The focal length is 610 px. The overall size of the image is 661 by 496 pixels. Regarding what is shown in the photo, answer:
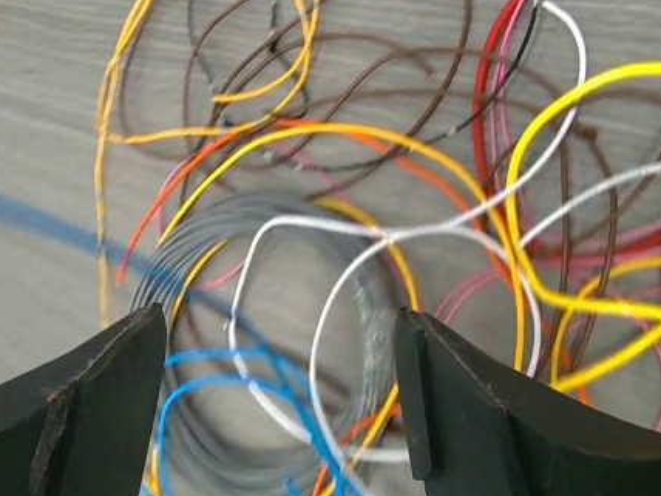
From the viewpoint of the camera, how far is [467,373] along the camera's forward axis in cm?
10.3

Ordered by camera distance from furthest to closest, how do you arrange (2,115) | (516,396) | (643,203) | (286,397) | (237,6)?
(2,115) > (237,6) > (286,397) > (643,203) > (516,396)

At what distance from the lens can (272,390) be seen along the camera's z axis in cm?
22.5

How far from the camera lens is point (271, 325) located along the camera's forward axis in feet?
0.76

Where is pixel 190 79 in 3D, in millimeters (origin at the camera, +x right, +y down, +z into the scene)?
(-61, -73, 259)

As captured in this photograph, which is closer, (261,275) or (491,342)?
(491,342)

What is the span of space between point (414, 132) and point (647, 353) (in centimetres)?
10.0

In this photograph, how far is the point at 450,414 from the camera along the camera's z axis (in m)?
0.11

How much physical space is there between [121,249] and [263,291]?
77mm

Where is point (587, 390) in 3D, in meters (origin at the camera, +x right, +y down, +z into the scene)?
(0.076, 0.042, 0.184)

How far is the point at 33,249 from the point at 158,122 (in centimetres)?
9.5

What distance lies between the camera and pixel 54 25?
0.30 meters

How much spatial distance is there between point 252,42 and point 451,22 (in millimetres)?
81

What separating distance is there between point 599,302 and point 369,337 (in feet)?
0.23

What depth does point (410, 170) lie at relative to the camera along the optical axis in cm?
21.4

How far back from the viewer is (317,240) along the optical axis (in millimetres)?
221

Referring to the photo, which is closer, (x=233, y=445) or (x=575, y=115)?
(x=575, y=115)

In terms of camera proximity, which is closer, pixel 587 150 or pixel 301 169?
pixel 587 150

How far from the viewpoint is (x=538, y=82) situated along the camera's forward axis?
19.8 centimetres

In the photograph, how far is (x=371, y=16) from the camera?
0.741 feet

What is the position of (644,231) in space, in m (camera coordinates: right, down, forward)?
(0.089, -0.005, 0.177)

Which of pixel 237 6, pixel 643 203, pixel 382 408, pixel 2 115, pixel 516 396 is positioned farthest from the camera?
pixel 2 115

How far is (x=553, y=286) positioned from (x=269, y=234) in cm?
10.2
